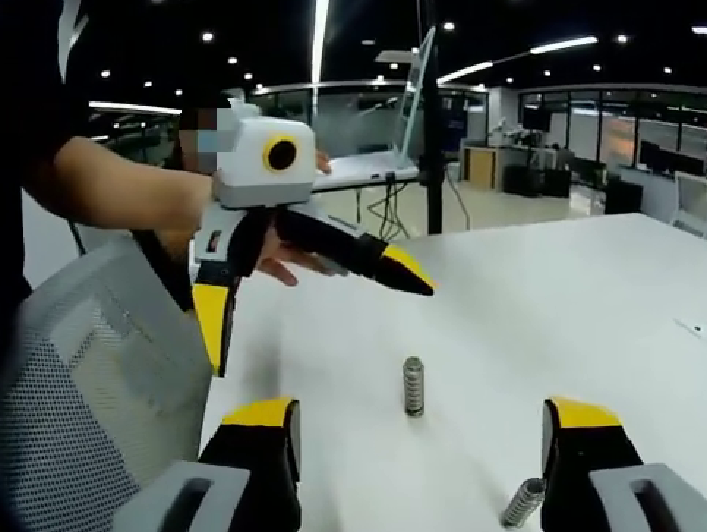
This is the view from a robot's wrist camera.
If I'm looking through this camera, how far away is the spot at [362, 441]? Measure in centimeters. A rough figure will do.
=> 22cm
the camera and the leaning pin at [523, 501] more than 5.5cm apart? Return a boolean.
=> true
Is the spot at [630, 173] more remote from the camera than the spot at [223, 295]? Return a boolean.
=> true
